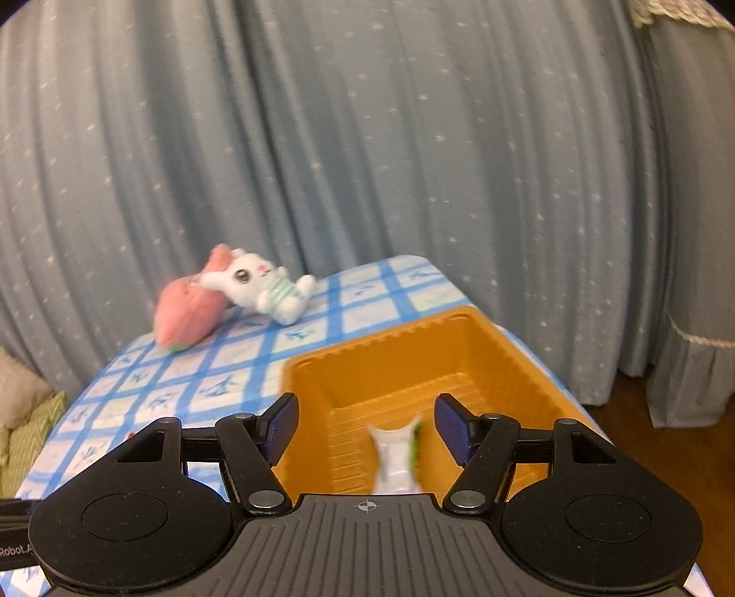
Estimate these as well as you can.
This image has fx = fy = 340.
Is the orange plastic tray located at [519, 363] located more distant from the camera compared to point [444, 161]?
No
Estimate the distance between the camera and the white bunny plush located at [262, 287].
57.7 centimeters
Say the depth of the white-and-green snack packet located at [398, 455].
26.1 centimeters
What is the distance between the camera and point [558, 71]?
67.4 centimeters
